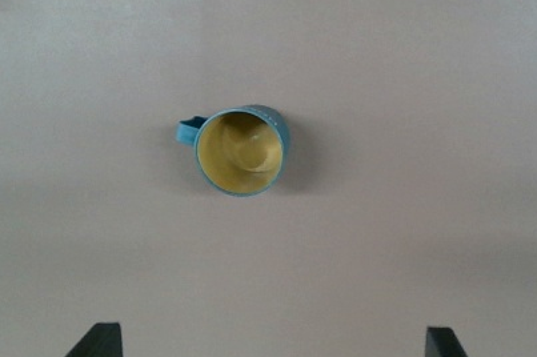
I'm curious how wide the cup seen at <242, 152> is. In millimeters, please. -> Looks like 87 mm.
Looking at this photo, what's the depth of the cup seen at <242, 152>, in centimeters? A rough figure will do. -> Roughly 56 cm.
